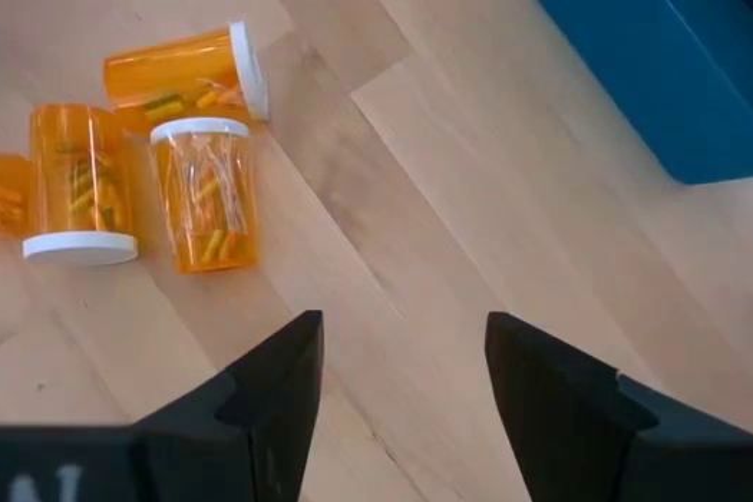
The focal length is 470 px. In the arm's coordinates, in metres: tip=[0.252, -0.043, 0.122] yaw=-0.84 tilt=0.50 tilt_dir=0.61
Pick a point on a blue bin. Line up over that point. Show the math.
Blue bin: at (704, 65)
Spot straight below the gripper: (365, 331)
Error right in the image ≈ 0.149 m
Error up in the image ≈ 0.118 m
Image right, in the arm's axes = (cos(yaw), sin(yaw)) = (cos(-0.84), sin(-0.84)) = (0.667, -0.745)
Image up, in the arm's axes = (-sin(yaw), cos(yaw)) = (0.745, 0.667)
Move = error right * image right + error up * image up = 0.149 * (0.667, -0.745) + 0.118 * (0.745, 0.667) = (0.187, -0.032) m
Target = tip + move = (0.252, -0.043) + (0.187, -0.032) = (0.439, -0.075) m
Length of the move = sqrt(0.187^2 + (-0.032)^2) = 0.190 m
Already lined up (within 0.02 m)? 0.190 >= 0.02, so no
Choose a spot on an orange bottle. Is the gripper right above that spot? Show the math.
Orange bottle: at (188, 78)
Spot straight below the gripper: (365, 331)
Error right in the image ≈ -0.084 m
Error up in the image ≈ 0.113 m
Image right, in the arm's axes = (cos(yaw), sin(yaw)) = (cos(-0.84), sin(-0.84)) = (0.667, -0.745)
Image up, in the arm's axes = (-sin(yaw), cos(yaw)) = (0.745, 0.667)
Move = error right * image right + error up * image up = -0.084 * (0.667, -0.745) + 0.113 * (0.745, 0.667) = (0.028, 0.138) m
Target = tip + move = (0.252, -0.043) + (0.028, 0.138) = (0.280, 0.095) m
Length of the move = sqrt(0.028^2 + 0.138^2) = 0.141 m
Lined up (within 0.02 m)? 0.141 >= 0.02, so no
